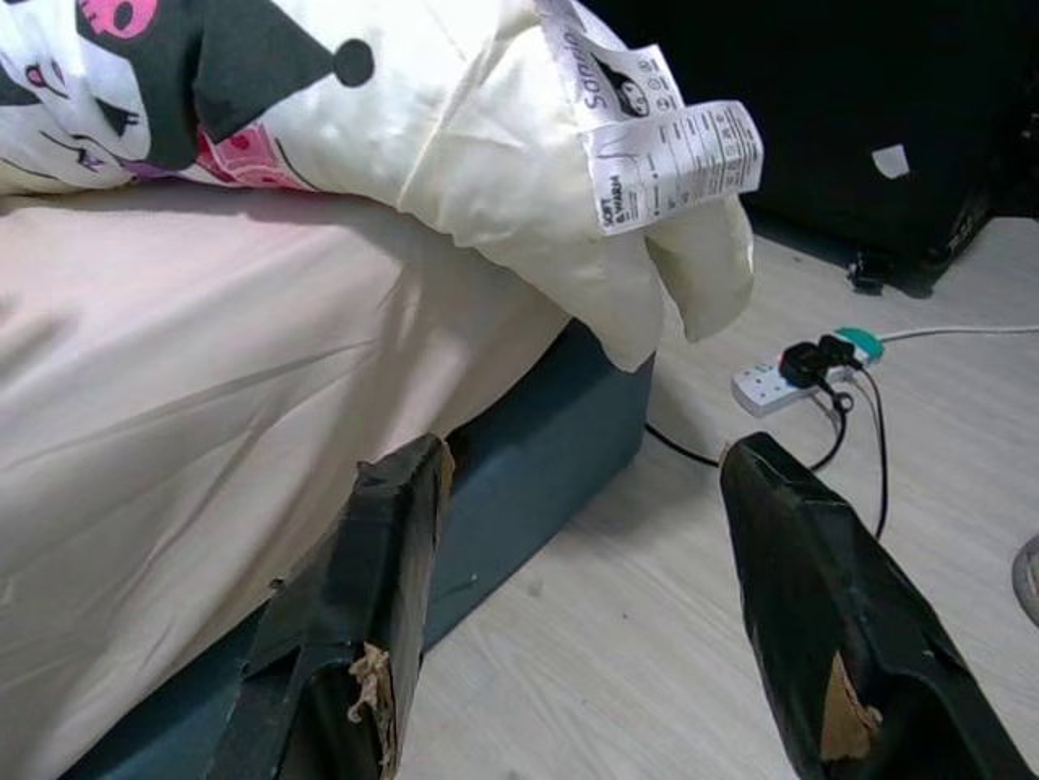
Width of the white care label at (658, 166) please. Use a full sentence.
The width across the white care label at (658, 166) works out to 1.7 inches.
